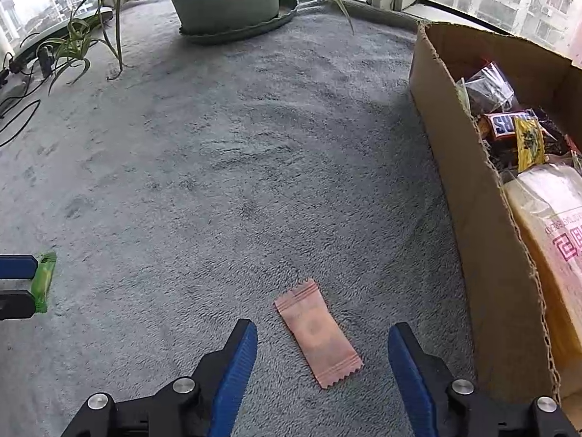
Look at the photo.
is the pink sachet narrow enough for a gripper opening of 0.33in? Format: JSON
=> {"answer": false}
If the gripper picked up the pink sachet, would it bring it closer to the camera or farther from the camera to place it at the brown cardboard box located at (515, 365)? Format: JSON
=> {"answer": "closer"}
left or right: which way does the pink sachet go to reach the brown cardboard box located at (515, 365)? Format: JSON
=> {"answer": "right"}
